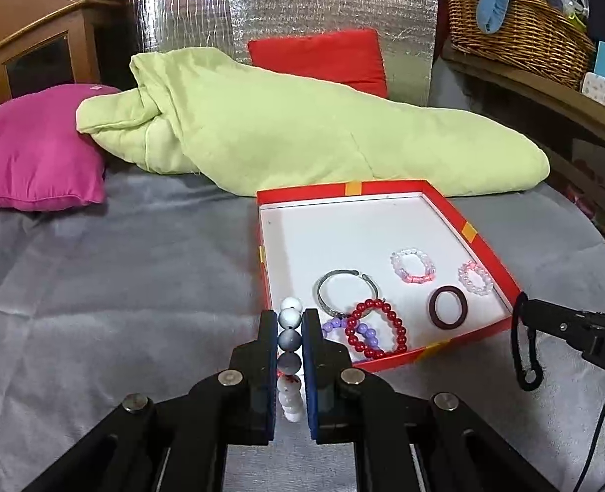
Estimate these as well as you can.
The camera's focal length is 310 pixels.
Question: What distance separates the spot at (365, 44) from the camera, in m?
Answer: 0.79 meters

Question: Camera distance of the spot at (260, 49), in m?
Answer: 0.79 meters

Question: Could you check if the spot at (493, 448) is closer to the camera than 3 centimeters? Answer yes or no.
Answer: no

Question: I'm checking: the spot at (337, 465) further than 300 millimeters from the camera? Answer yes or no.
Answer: no

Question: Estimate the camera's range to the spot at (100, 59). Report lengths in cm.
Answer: 62 centimeters

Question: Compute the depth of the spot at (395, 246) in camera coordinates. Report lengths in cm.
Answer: 37 centimeters

